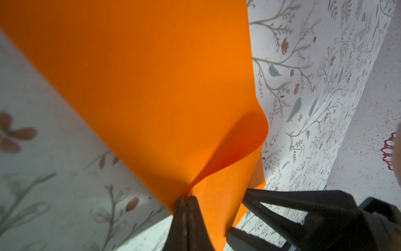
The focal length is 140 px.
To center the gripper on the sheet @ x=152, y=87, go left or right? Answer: left
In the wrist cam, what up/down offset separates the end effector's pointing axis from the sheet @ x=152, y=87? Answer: Offset is 7.3 cm up.
